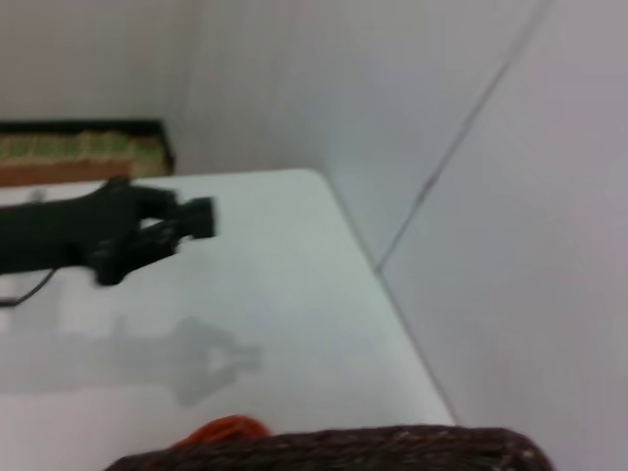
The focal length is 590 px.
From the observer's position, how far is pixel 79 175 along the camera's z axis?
158.8cm

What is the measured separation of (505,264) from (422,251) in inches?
4.79

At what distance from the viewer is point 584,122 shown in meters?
0.45

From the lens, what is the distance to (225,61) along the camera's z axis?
1129 mm

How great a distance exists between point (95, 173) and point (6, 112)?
25.2 cm

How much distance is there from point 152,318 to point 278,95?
0.47 metres

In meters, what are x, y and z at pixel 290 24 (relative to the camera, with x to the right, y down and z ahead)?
(-0.043, -0.308, 0.863)

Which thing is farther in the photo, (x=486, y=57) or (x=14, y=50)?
(x=14, y=50)

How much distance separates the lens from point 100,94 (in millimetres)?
1513

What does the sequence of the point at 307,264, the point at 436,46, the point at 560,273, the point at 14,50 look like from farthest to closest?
the point at 14,50
the point at 307,264
the point at 436,46
the point at 560,273

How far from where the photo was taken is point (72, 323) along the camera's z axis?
56.3 cm

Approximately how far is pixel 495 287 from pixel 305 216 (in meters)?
0.27

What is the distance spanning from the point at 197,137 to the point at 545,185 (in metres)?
1.00

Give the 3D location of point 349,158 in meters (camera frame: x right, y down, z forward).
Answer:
(0.037, -0.101, 0.761)

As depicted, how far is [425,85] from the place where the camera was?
2.007ft

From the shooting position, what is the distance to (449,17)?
57.0 cm

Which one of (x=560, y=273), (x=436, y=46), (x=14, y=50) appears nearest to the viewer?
(x=560, y=273)

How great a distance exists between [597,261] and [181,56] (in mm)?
1192

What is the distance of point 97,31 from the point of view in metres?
1.36

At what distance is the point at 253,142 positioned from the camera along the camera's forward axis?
3.453ft

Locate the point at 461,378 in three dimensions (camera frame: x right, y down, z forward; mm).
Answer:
(145, 146, 615)

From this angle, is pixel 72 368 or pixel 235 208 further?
pixel 235 208

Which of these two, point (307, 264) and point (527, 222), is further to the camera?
point (307, 264)
